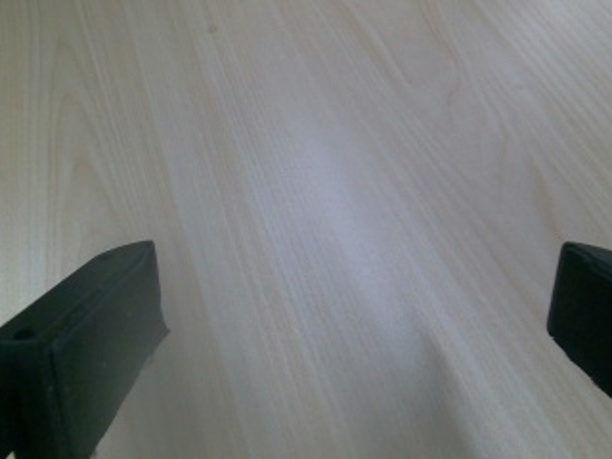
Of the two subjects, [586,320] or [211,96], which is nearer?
[586,320]

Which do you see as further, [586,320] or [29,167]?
[29,167]

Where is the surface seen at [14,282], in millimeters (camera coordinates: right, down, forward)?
(-116, 21, 166)

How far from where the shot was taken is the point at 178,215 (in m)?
0.175

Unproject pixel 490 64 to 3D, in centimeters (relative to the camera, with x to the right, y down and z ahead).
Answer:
(9.2, -8.2, 20.3)

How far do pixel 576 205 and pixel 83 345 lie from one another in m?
0.181

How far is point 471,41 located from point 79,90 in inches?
7.86

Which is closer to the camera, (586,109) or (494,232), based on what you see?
(494,232)

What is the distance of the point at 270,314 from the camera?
0.155 m

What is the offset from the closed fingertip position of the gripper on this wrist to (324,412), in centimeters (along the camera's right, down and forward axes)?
(-0.6, 5.3, 2.8)

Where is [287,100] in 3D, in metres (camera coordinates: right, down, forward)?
(-0.009, -0.062, 0.199)

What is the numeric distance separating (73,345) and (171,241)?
0.109 meters

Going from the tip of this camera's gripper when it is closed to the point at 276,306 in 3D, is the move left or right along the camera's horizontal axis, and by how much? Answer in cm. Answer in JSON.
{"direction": "left", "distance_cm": 2.3}

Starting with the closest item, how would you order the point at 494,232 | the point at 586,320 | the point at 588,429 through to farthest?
1. the point at 586,320
2. the point at 588,429
3. the point at 494,232

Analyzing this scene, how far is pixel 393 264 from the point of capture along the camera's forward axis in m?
0.161

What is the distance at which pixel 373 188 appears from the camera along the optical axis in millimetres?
176

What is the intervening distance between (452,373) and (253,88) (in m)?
0.154

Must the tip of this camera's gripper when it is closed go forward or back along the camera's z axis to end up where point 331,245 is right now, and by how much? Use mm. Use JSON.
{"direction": "forward", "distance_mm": 54}

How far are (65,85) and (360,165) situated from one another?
15.4 centimetres

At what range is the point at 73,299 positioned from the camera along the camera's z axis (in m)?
0.070

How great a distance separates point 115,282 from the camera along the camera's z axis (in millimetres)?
77

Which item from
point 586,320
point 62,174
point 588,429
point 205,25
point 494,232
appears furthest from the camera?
point 205,25

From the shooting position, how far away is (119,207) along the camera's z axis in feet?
0.585

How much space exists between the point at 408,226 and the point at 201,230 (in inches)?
3.32

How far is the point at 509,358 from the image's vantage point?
143 mm

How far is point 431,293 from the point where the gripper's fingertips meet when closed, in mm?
58

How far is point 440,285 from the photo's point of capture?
0.156 metres
